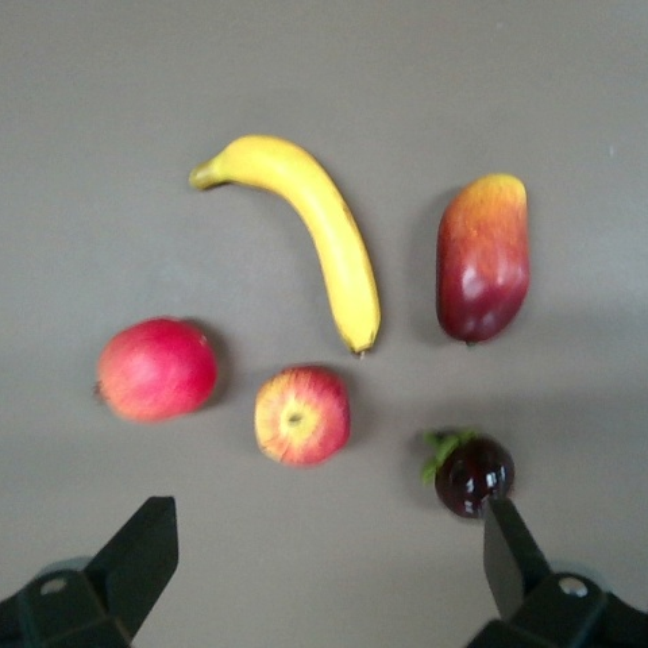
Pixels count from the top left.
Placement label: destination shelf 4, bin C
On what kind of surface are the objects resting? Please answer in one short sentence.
The objects are resting on a plain grey surface.
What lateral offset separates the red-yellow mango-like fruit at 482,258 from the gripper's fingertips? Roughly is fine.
Right 9 cm.
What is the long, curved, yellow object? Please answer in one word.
Banana
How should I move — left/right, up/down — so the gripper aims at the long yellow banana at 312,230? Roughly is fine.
Left 3 cm, up 11 cm.
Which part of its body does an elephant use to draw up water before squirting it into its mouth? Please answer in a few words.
Its trunk
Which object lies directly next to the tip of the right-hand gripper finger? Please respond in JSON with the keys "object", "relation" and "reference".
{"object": "dark round fruit with green leaves", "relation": "next to", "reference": "right gripper finger"}
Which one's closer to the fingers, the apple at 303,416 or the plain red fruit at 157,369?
The apple.
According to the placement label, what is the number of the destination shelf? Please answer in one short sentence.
The destination shelf is number 4.
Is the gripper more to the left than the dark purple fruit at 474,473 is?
Yes.
